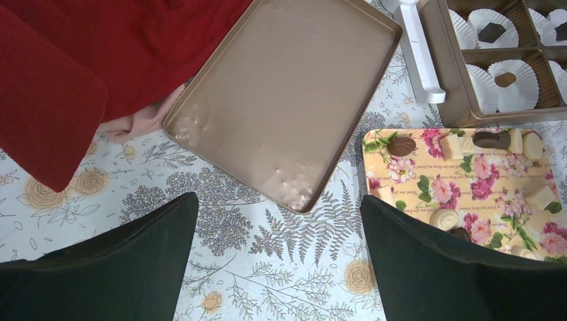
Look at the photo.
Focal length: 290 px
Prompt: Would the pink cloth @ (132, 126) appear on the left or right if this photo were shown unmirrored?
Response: left

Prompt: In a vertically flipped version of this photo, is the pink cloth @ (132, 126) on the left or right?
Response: left

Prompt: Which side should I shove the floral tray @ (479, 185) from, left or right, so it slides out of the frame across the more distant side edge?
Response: right

